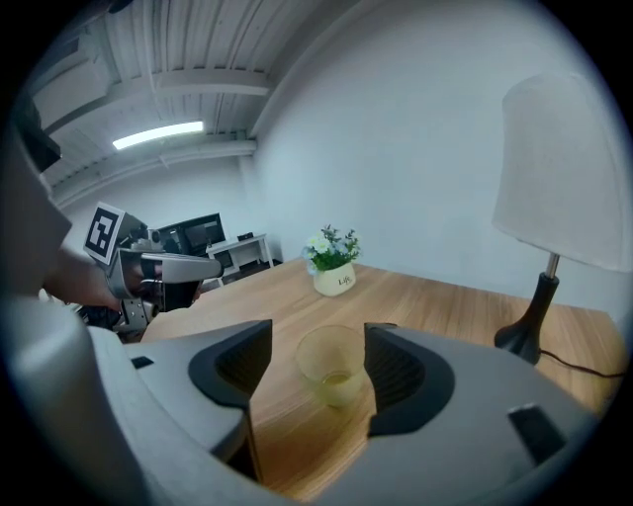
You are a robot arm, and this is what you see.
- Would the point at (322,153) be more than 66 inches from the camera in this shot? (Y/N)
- N
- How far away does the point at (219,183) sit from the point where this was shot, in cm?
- around 220.3 centimeters
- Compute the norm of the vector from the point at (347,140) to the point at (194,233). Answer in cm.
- around 287.6 centimeters
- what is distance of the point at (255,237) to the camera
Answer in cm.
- around 190.9 centimeters
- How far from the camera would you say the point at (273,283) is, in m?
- around 0.464 meters
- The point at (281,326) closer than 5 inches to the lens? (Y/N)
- N
